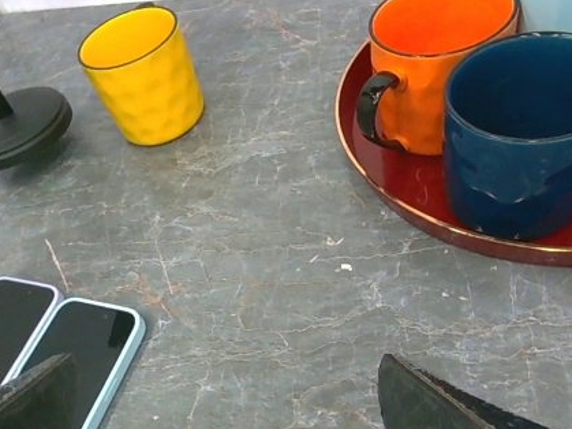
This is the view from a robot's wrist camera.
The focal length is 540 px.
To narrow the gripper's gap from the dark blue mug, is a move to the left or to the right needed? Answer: Right
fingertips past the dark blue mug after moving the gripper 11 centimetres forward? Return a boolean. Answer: False
